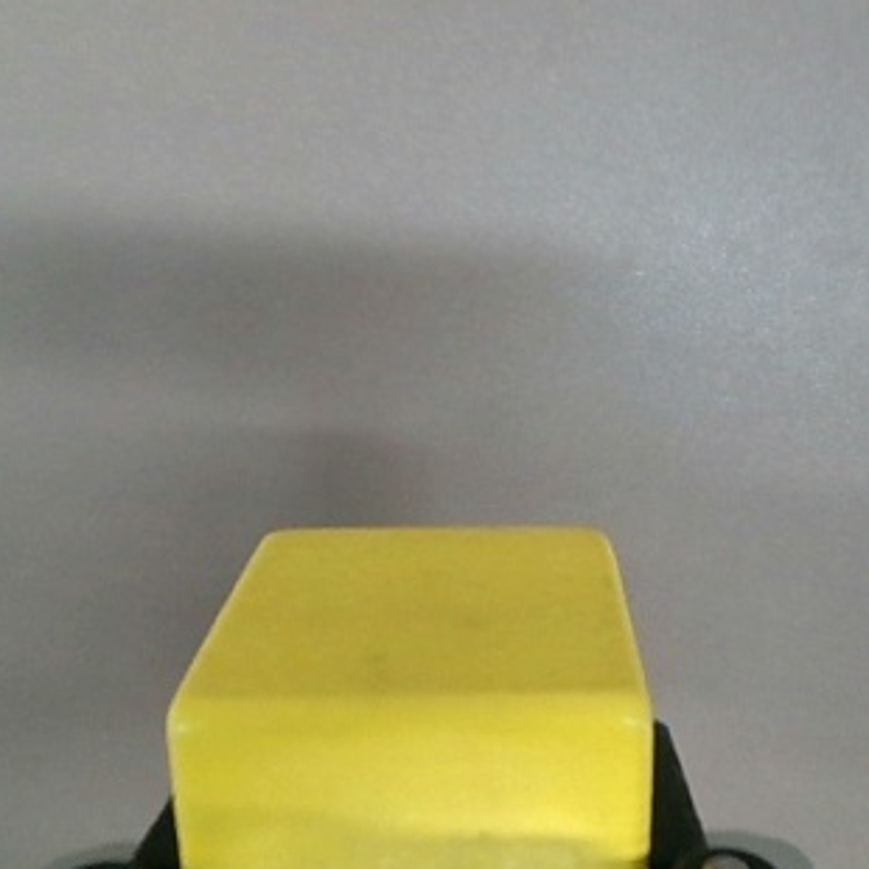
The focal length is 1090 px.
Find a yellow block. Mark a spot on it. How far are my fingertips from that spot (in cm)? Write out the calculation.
Where the fingertips would meet: at (437, 777), depth ~ 16.4 cm
Yellow block: at (410, 730), depth ~ 11.2 cm
Forward = object depth - fingertip depth = 11.2 - 16.4 = -5.2 cm
Right of the fingertips ~ 0.1 cm
Down from the fingertips ~ -2.4 cm
Straight-line distance = sqrt(forward**2 + right**2 + down**2) = sqrt((-5.2)**2 + 0.1**2 + (-2.4)**2) = 5.7 cm
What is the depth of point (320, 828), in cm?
11.4
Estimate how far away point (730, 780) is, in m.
0.273
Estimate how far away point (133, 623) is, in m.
0.269
